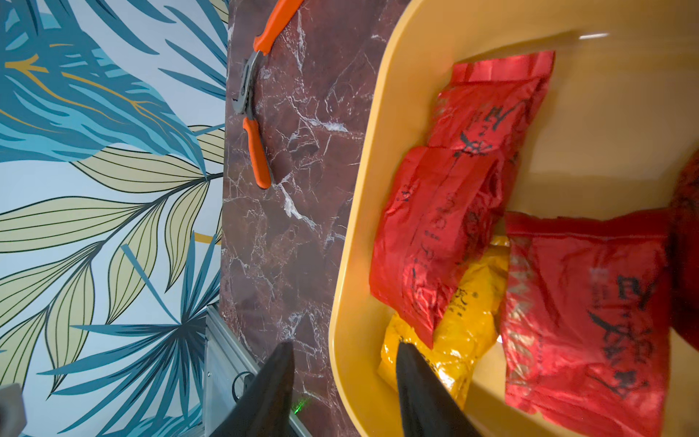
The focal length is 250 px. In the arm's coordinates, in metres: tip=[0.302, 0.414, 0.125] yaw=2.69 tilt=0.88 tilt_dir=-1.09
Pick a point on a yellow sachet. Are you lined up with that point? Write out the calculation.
Yellow sachet: at (465, 326)
Going straight down, the gripper lands at: (416, 315)
Offset right in the picture ~ 0.019 m
Offset up in the picture ~ -0.005 m
Picture right, in the arm's axes = (cos(yaw), sin(yaw)) = (cos(2.69), sin(2.69)) = (-0.900, 0.436)
Picture up, in the arm's axes = (-sin(yaw), cos(yaw)) = (-0.436, -0.900)
Move = offset right * picture right + offset up * picture up = 0.019 * (-0.900, 0.436) + (-0.005) * (-0.436, -0.900) = (-0.015, 0.013) m
New position = tip + move = (0.302, 0.414) + (-0.015, 0.013) = (0.287, 0.427) m
Length of the move = sqrt((-0.015)**2 + 0.013**2) = 0.01985 m
Lined up (within 0.02 m)? 0.01985 < 0.02, so yes
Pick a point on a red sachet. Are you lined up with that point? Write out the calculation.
Red sachet: at (434, 227)
Going straight down, the gripper lands at: (416, 315)
Offset right in the picture ~ 0.012 m
Offset up in the picture ~ 0.046 m
Picture right, in the arm's axes = (cos(yaw), sin(yaw)) = (cos(2.69), sin(2.69)) = (-0.900, 0.436)
Picture up, in the arm's axes = (-sin(yaw), cos(yaw)) = (-0.436, -0.900)
Move = offset right * picture right + offset up * picture up = 0.012 * (-0.900, 0.436) + 0.046 * (-0.436, -0.900) = (-0.031, -0.036) m
New position = tip + move = (0.302, 0.414) + (-0.031, -0.036) = (0.271, 0.378) m
Length of the move = sqrt((-0.031)**2 + (-0.036)**2) = 0.048 m
Lined up (within 0.02 m)? 0.048 >= 0.02, so no
